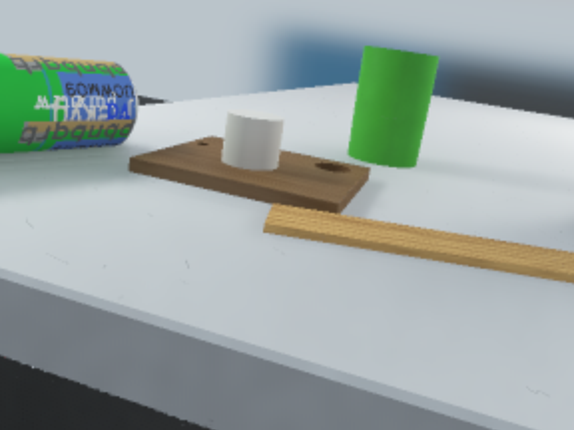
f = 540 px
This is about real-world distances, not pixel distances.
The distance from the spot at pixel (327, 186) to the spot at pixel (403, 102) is 5.5 inches.
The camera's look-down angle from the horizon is 18°.
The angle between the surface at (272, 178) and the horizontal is 2°.
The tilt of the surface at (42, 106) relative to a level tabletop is 83°.
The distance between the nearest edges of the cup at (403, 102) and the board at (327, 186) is 2.2 inches.
